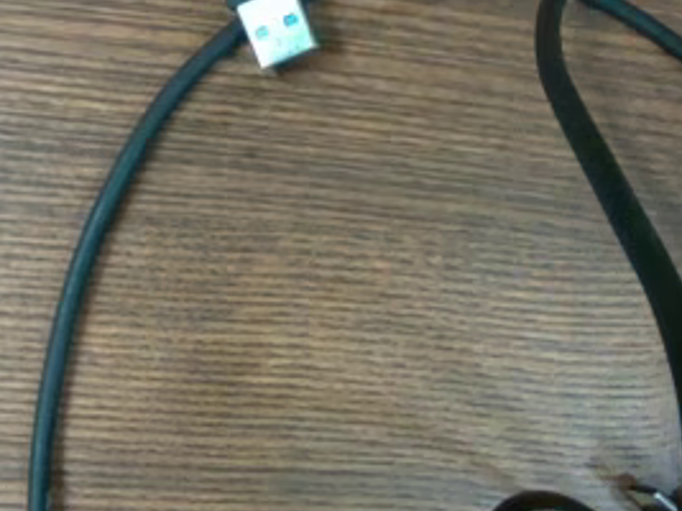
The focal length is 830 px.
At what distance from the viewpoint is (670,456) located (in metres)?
0.180

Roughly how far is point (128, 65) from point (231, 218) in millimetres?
36

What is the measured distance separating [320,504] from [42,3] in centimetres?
11.1

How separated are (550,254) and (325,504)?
0.068 m

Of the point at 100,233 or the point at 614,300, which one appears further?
the point at 614,300

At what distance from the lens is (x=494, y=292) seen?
17.2 centimetres

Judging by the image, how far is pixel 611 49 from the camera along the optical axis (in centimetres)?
17.6

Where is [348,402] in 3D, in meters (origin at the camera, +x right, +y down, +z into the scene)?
(0.001, 0.029, 0.166)

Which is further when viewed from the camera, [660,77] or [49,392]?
[660,77]

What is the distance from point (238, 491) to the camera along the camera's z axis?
0.534 feet

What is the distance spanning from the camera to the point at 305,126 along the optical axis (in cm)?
16.3

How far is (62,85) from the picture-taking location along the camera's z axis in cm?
15.4

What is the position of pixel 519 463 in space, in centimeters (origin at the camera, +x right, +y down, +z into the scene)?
(3.6, 4.2, 17.4)

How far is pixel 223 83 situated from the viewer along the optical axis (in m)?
0.160

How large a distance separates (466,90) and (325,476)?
0.270 feet

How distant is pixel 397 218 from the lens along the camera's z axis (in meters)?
0.167

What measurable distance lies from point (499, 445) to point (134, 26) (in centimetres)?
11.1

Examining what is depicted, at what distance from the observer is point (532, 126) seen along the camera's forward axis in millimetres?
173

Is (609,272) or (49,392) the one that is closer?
(49,392)

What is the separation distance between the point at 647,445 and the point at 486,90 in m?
0.081

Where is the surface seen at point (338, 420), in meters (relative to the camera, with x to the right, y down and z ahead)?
(-0.001, 0.032, 0.166)
